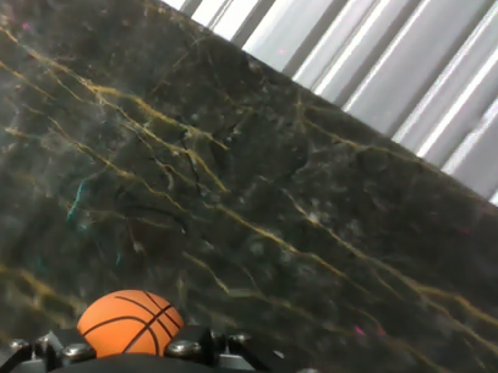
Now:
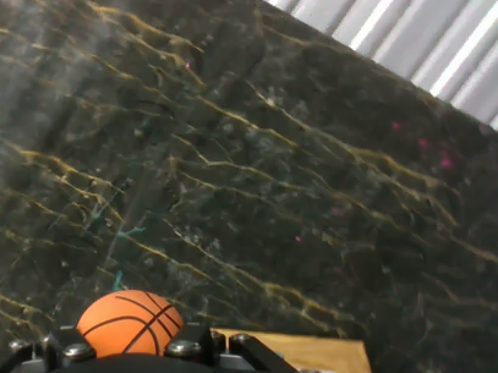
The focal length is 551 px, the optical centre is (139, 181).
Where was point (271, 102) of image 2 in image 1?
[311, 217]
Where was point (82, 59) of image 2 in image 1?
[70, 146]
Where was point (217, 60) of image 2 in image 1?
[243, 159]
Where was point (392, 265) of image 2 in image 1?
out of view
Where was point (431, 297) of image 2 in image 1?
out of view
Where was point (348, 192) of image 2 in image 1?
[407, 342]
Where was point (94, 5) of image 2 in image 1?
[90, 80]
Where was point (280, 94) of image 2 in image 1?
[324, 209]
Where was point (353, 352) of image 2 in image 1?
out of view
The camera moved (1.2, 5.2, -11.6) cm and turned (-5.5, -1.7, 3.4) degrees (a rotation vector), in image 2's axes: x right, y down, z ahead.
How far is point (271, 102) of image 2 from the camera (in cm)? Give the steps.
Match in image 1: (311, 217)
Lens distortion: small
With the camera's turn undone = (311, 217) rotated by (5.5, 1.7, -3.4) degrees = (329, 153)
Disparity in x = 329 - 271 = 58 px
Pixels from centre = 329 - 139 = 190 px
Depth = (focal length × move right - pixels from centre × move ahead) / disparity = (551 × 1.2 - 190 × (-11.6)) / 58 = (661.2 - (-2204)) / 58 = 2865.2 / 58 = 49.4 cm
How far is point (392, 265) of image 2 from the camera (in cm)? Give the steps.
Match in image 1: out of view, so can't triangulate
Depth by eye ≈ 50.2 cm
